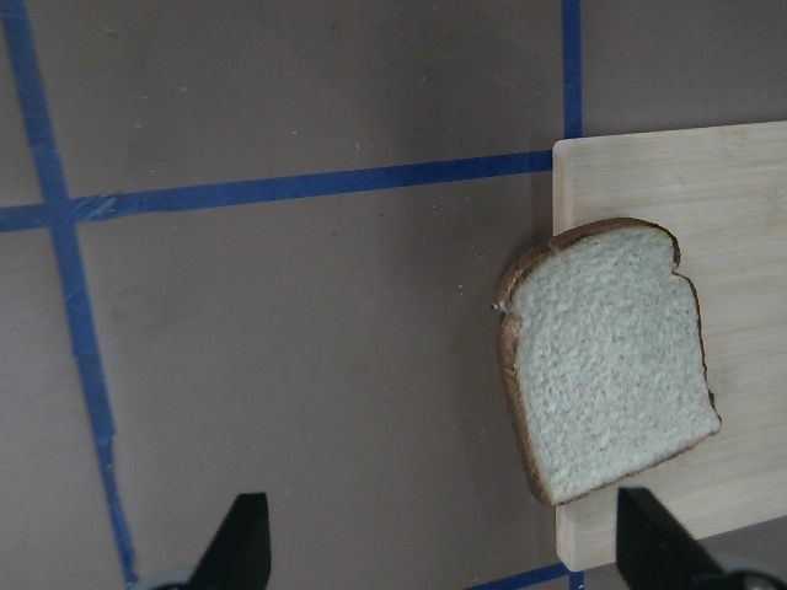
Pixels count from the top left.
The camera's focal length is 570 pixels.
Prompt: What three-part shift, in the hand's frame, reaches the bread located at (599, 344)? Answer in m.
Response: right by 0.088 meters, then up by 0.020 meters, then forward by 0.125 meters

